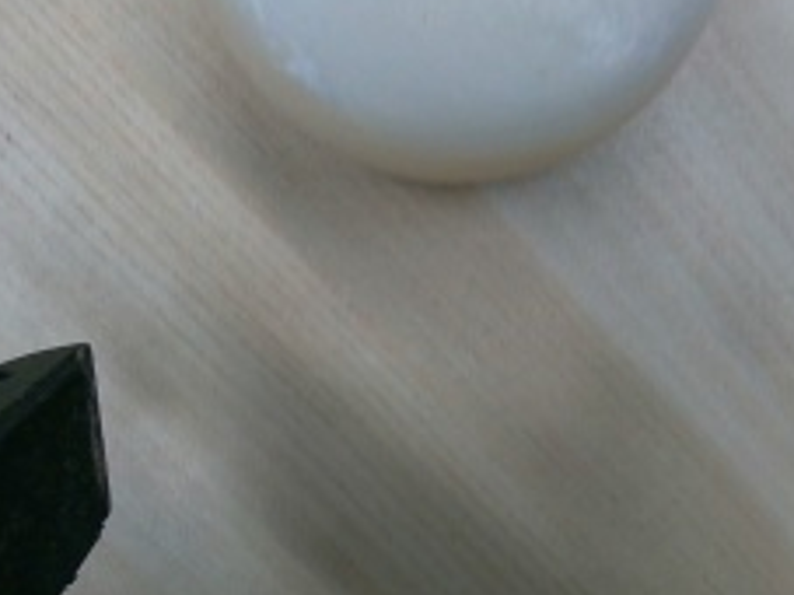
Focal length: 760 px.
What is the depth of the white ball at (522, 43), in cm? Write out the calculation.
Real size ≈ 5.4 cm
Edge pixels: (229, 43), (690, 43)
Apparent size = 690 − 229 = 461 px
Depth = focal length × real size ÷ apparent size = 760 × 5.4 ÷ 461 = 8.9 cm
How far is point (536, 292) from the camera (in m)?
0.123
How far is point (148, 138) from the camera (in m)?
0.116
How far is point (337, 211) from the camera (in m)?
0.119
